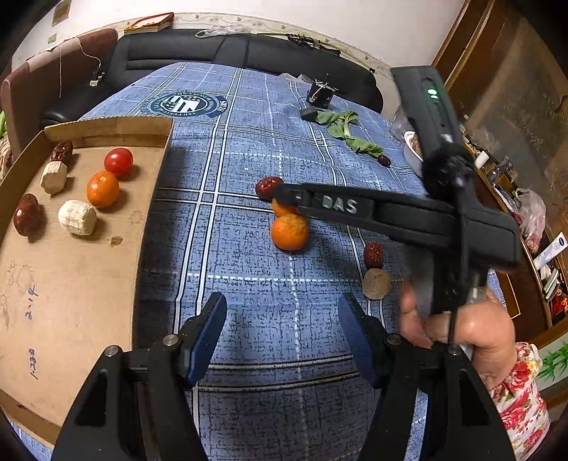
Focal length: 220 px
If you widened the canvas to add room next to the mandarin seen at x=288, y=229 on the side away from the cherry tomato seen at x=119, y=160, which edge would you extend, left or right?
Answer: right
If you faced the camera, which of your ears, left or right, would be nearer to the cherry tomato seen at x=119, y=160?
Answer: right
